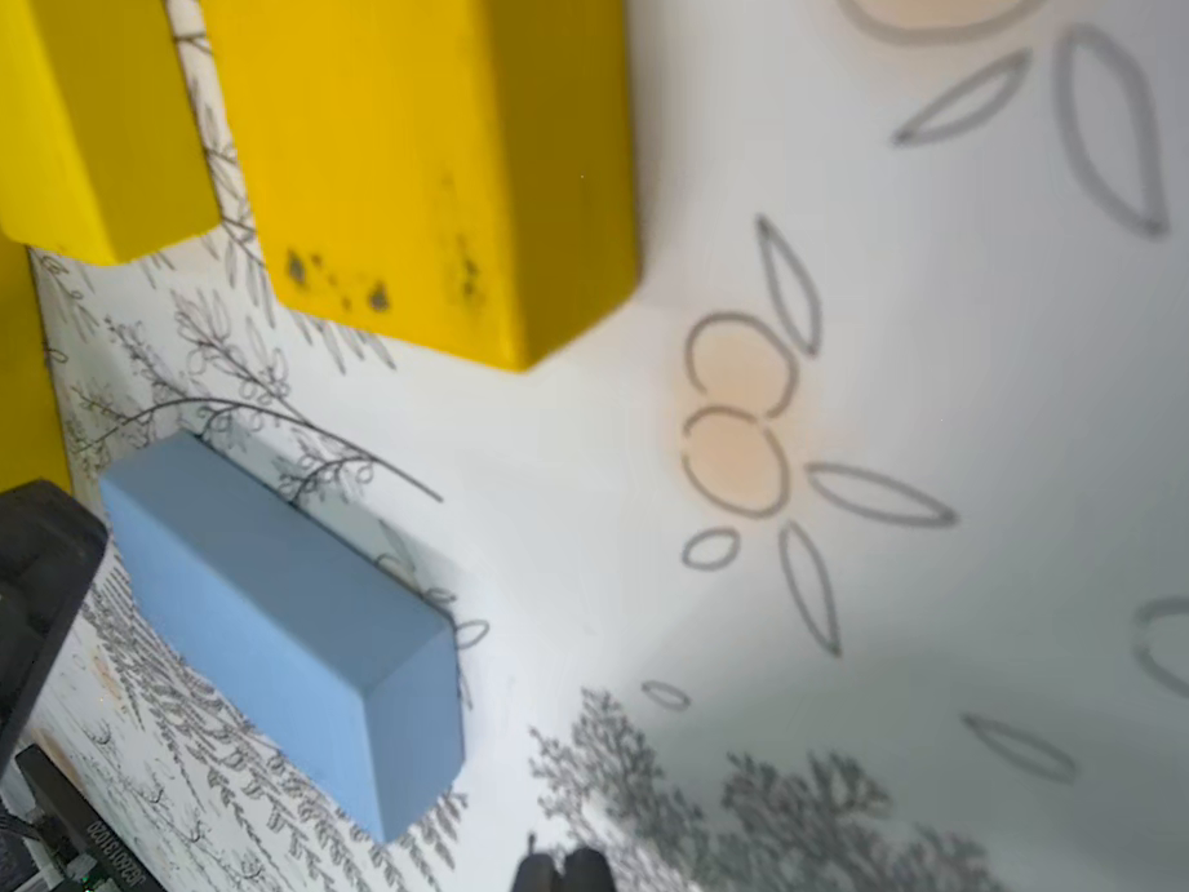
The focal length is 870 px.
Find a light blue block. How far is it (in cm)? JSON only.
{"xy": [309, 637], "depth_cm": 10.5}
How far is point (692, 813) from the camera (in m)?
0.092
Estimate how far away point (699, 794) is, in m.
0.090
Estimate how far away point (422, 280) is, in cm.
6.1
